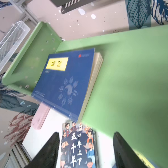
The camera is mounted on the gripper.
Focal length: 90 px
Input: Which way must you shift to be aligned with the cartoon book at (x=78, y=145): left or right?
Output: left
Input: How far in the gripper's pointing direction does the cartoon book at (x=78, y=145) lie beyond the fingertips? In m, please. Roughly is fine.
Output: 0.19
